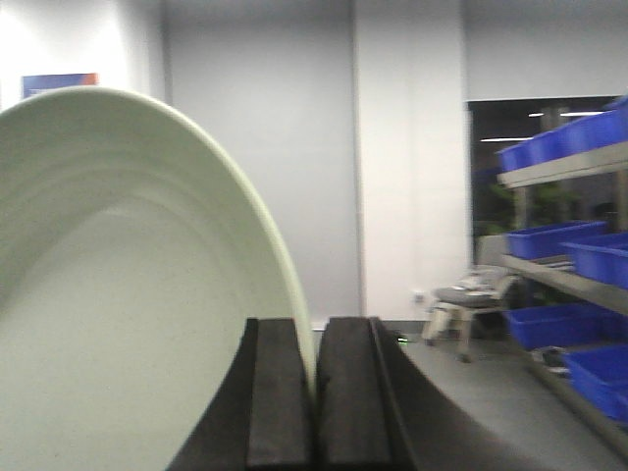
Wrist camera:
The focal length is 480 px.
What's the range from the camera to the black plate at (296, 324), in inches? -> no black plate visible
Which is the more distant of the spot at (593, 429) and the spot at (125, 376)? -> spot at (593, 429)
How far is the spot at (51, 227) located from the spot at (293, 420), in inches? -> 5.8
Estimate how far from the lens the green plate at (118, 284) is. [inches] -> 7.0
